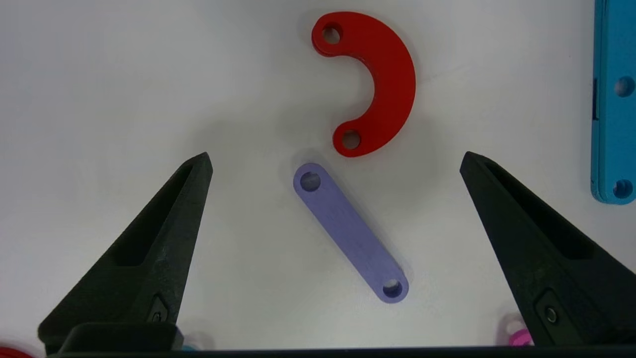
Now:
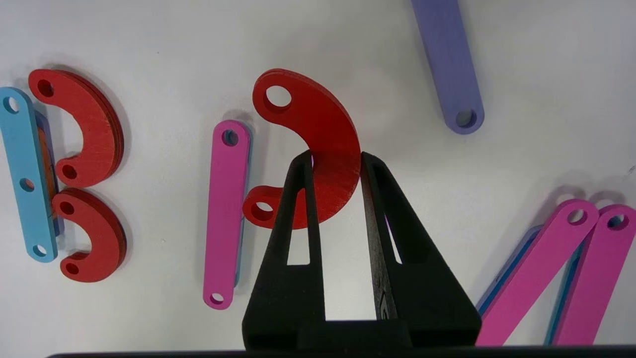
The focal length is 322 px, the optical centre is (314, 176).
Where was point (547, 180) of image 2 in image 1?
[491, 314]
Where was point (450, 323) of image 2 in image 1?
on the gripper
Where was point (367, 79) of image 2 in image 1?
[292, 273]
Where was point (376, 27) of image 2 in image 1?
[285, 229]
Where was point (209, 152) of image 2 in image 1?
out of view
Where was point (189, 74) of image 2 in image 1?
hidden
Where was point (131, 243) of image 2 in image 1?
out of view
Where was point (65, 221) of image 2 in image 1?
out of view
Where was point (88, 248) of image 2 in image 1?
out of view
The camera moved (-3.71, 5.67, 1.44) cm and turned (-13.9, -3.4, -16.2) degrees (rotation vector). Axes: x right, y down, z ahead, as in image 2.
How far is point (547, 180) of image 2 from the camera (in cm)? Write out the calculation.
Match in image 1: (491, 314)
Lens distortion: small
With the camera's turn undone = (491, 314) rotated by (13.9, 3.4, 16.2) degrees = (467, 275)
Disparity in y = 275 - 180 = 95 px
Pixels from centre = 275 - 176 = 99 px
Depth = (focal length * move down - pixels from centre * move ahead) / disparity = (322 * 5.67 - 99 * 1.44) / 95 = (1825.74 - 142.56) / 95 = 1683.18 / 95 = 17.7 cm
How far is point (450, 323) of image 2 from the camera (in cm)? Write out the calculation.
Match in image 1: it moves with the camera, so can't triangulate
Depth: about 6.5 cm
